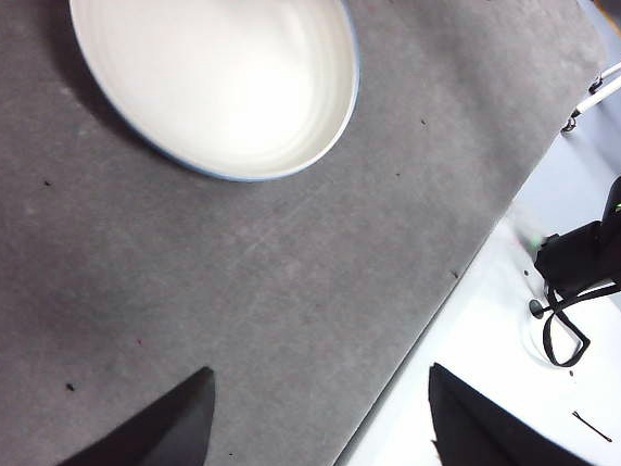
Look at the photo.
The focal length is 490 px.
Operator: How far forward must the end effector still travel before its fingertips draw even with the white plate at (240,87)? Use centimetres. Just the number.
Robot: 30.5
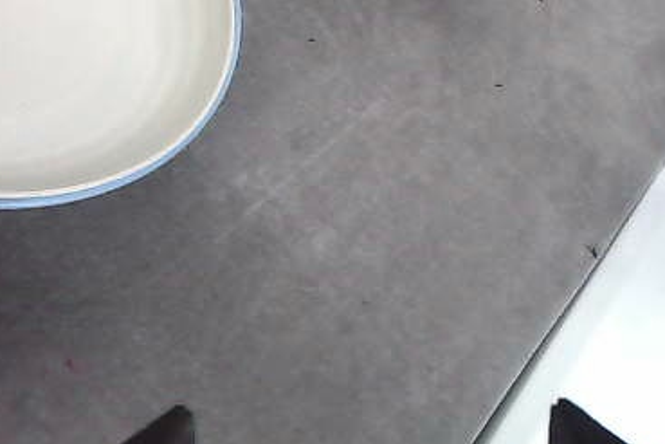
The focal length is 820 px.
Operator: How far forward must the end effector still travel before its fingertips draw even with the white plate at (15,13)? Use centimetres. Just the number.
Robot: 21.9
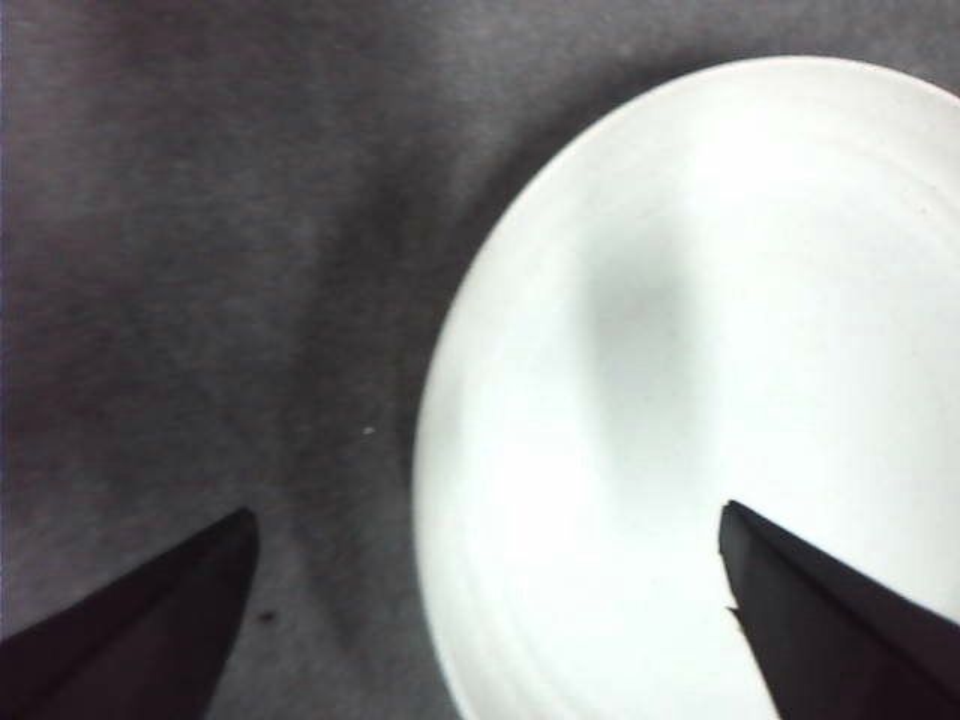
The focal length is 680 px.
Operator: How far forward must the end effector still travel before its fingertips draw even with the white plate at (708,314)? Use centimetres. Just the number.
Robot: 6.7
